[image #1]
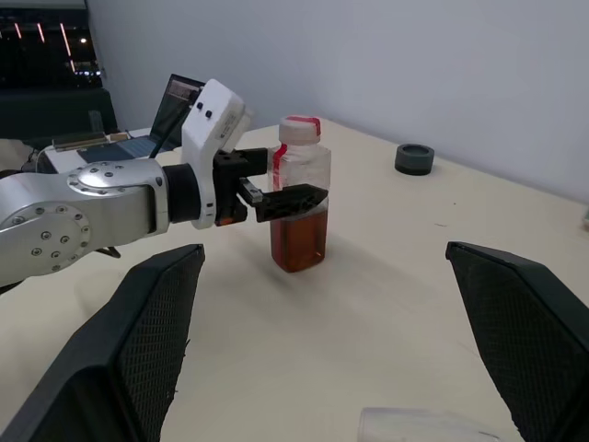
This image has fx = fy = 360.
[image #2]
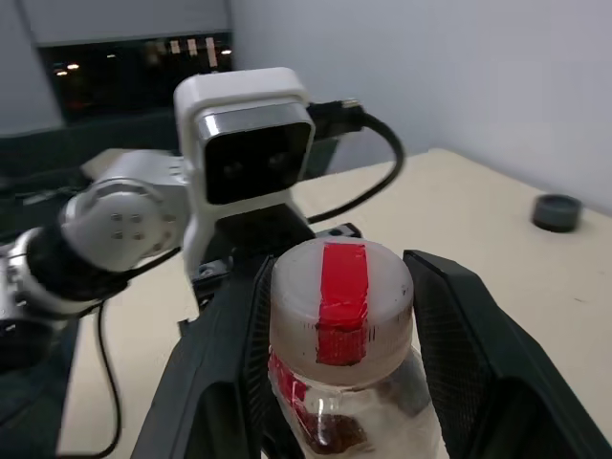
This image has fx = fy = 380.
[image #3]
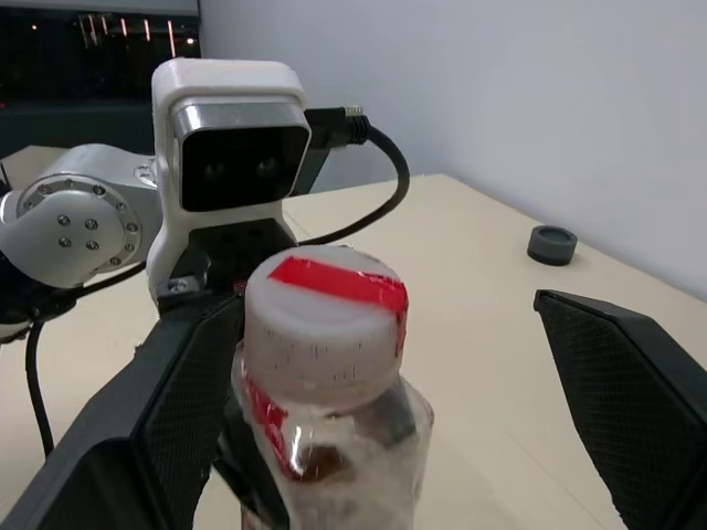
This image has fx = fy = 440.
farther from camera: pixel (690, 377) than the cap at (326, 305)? Nope.
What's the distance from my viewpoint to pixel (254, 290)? From the lens, pixel (254, 290) is about 10.3 cm away.
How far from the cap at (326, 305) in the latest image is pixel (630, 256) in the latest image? The distance separating pixel (630, 256) in the latest image and the cap at (326, 305) in the latest image is roughly 65.0 cm.
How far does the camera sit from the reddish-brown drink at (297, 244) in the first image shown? From where the picture was taken, the reddish-brown drink at (297, 244) in the first image shown is about 36.6 cm away.
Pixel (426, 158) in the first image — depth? Measured from the camera, pixel (426, 158) in the first image is 58.3 cm away.
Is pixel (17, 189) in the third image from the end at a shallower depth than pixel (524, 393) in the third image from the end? Nope.
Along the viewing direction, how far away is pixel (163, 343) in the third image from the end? The depth of pixel (163, 343) in the third image from the end is 7.2 cm.
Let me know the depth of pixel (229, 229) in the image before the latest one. Judging by eye, pixel (229, 229) in the image before the latest one is 16.4 cm from the camera.
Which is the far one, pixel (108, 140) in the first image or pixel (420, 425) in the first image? Of pixel (108, 140) in the first image and pixel (420, 425) in the first image, the one with the larger depth is pixel (108, 140) in the first image.
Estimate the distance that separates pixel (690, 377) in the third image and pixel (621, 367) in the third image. From pixel (690, 377) in the third image to pixel (621, 367) in the third image it is 1.0 cm.
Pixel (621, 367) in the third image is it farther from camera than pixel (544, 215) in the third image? Nope.
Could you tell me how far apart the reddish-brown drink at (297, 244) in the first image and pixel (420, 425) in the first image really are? The vector from the reddish-brown drink at (297, 244) in the first image to pixel (420, 425) in the first image has a length of 18.6 cm.
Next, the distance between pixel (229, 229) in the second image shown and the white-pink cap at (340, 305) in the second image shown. The vector from pixel (229, 229) in the second image shown to the white-pink cap at (340, 305) in the second image shown has a length of 9.2 cm.
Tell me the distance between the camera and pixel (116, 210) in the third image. The depth of pixel (116, 210) in the third image is 21.8 cm.
